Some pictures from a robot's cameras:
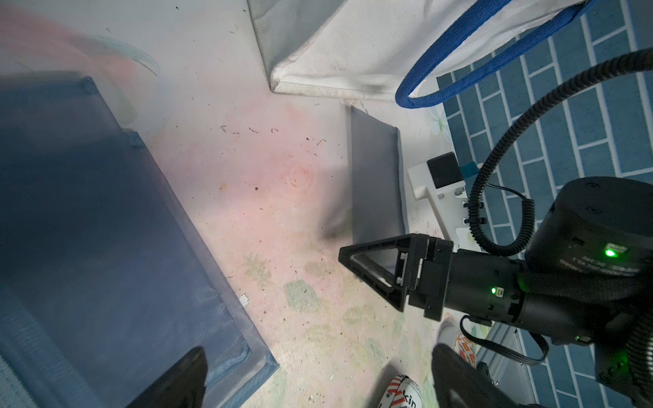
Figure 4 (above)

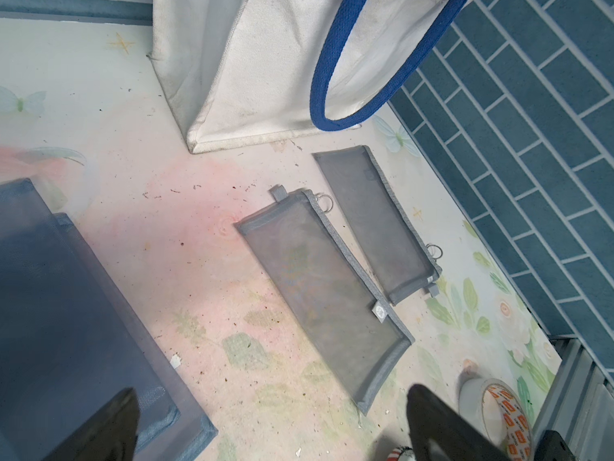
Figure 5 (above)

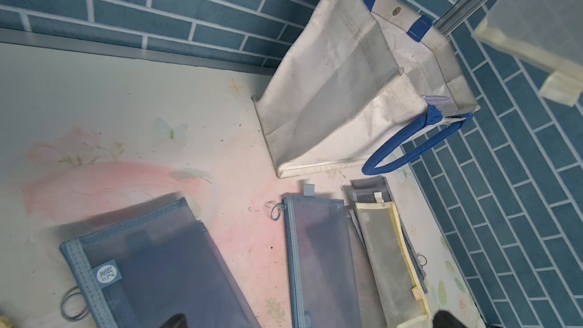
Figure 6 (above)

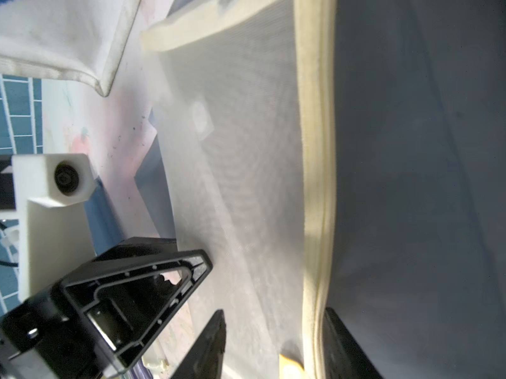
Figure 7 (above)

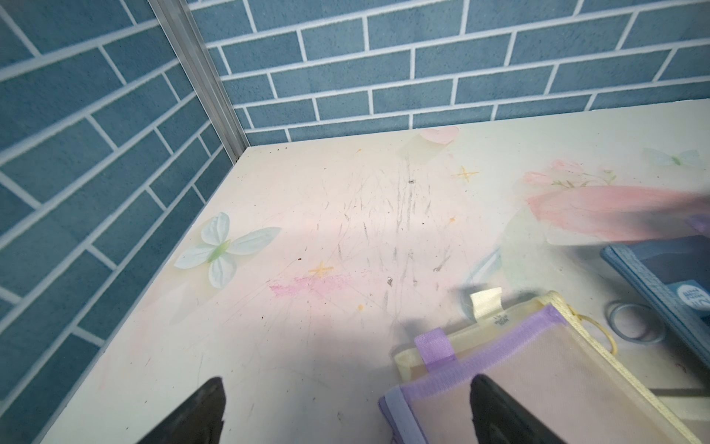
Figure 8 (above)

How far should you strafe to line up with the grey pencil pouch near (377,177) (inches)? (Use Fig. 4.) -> right by 3.5
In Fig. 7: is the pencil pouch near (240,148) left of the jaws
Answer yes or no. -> yes
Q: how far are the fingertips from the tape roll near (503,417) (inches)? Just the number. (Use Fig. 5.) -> 17.3
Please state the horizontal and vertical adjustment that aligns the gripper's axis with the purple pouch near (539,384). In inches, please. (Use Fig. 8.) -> right by 4.5; down by 2.0
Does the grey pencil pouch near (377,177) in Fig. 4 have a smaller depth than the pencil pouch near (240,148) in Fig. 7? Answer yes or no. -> no
